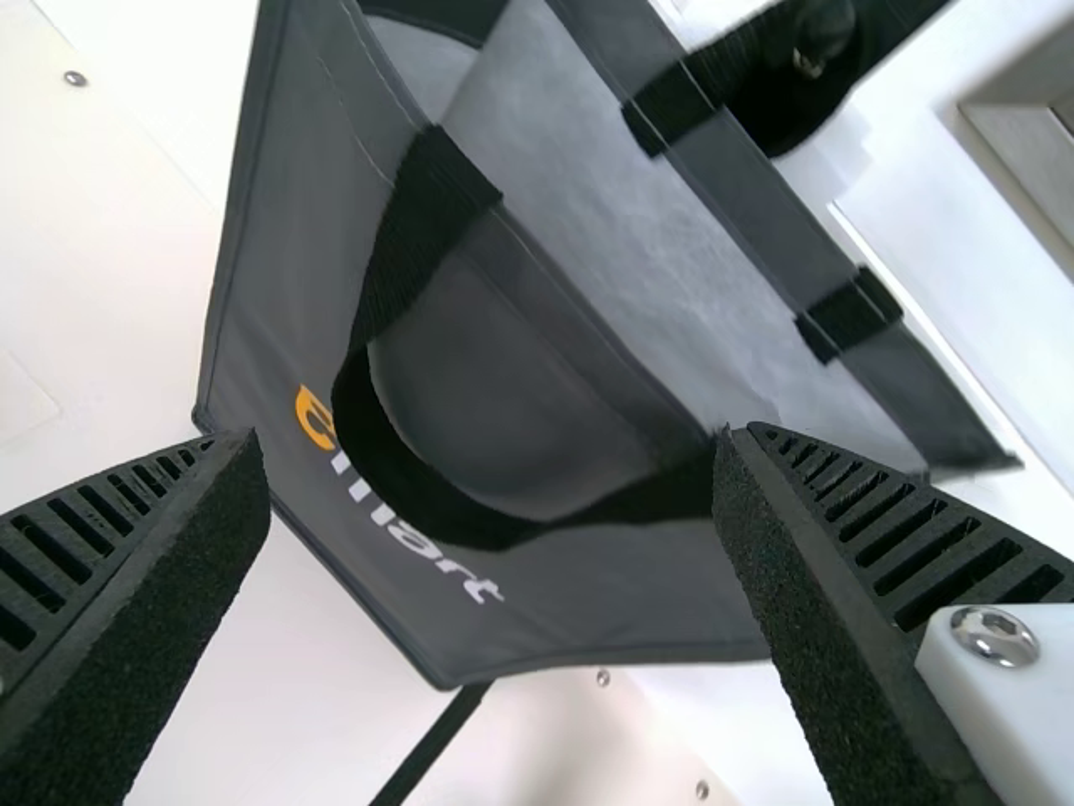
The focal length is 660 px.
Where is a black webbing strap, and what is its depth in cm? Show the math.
Position in the image: (860, 309)
Edge pixels: (830, 294), (865, 340)
Apparent size = √((865 - 830)² + (340 - 294)²) = 58 px
Real size ≈ 2.4 cm
Depth = focal length · real size / apparent size = 660 · 2.4 / 58 = 27.3 cm
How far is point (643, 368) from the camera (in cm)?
18.5
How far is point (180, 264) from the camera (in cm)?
53.9
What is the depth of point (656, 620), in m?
0.284
